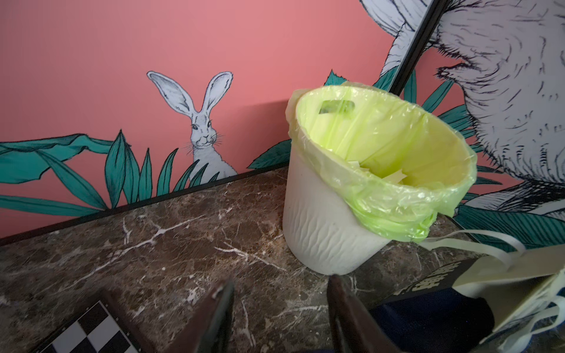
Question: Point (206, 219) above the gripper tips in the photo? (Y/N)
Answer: Y

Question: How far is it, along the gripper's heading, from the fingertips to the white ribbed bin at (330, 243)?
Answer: Roughly 191 millimetres

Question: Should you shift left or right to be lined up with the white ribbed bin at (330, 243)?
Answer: Right

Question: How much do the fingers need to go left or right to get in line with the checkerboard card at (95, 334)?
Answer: 285 millimetres left

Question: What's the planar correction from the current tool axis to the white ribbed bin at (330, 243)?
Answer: 92 millimetres right, 171 millimetres down

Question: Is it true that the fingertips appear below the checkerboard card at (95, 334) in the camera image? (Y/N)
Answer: N

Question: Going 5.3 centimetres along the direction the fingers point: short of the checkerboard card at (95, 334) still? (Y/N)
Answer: Y

